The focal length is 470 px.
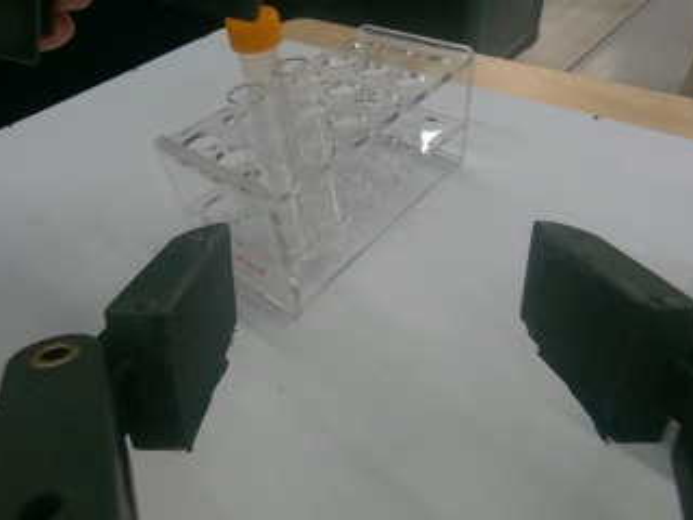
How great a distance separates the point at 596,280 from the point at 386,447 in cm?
12.4

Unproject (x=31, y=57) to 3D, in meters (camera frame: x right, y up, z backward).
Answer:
(-0.122, 0.078, -0.180)

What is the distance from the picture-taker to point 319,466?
0.178 metres

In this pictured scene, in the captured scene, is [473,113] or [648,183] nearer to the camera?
[648,183]

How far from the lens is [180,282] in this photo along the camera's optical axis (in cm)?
7.4

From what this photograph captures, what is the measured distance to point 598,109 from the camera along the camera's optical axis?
37.4cm

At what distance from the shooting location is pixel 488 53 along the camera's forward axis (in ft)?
5.217

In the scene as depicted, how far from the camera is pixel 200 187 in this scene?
0.213 metres

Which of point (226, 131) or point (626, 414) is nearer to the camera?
point (626, 414)

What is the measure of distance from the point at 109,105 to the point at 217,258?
39.6cm

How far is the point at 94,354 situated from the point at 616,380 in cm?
8.1

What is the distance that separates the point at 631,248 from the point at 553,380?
9.5 centimetres

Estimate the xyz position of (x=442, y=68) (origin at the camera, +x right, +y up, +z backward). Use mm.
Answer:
(51, 101, -247)

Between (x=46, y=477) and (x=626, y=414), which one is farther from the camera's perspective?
(x=626, y=414)

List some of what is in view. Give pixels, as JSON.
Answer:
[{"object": "clear rack", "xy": [321, 163]}]

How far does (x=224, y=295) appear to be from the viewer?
0.091 metres

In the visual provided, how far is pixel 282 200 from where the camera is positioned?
0.610ft

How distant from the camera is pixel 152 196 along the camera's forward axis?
31.0 cm
